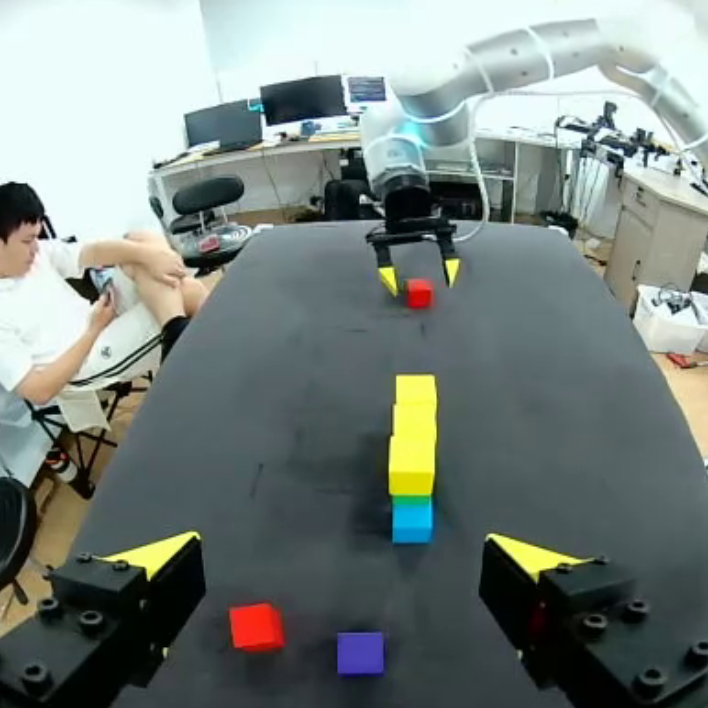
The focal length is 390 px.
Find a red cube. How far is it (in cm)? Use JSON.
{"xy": [255, 624], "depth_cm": 23.5}
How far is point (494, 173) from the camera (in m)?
2.211
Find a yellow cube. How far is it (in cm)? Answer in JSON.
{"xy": [409, 453], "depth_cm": 25.4}
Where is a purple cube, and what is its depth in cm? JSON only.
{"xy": [362, 648], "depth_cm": 21.8}
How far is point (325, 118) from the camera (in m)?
2.344
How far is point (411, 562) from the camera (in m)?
0.287
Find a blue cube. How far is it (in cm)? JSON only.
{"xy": [409, 510], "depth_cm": 28.4}
